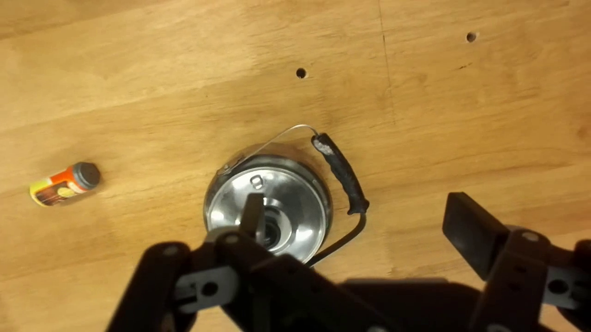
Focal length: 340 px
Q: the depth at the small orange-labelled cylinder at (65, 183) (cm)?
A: Roughly 31.5 cm from the viewpoint.
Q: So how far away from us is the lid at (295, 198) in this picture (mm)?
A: Somewhere near 269 mm.
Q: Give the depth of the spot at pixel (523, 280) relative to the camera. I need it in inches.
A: 3.4 in, roughly.
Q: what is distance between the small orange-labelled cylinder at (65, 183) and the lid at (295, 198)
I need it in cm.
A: ~21.9 cm
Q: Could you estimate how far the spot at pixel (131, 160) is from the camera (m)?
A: Around 0.339 m.
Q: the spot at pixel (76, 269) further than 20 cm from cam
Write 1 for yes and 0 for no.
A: 1
